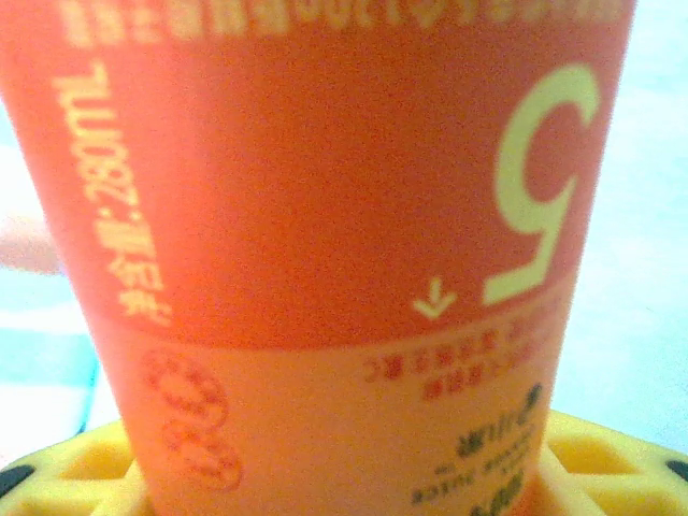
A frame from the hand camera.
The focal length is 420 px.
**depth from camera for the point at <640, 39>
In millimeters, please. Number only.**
231

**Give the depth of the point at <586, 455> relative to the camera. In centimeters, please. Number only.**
6.5

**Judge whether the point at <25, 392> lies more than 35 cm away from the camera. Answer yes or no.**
yes

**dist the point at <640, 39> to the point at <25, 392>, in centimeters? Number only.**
83.5

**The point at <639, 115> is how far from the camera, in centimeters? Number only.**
22.3

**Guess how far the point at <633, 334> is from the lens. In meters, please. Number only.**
0.204

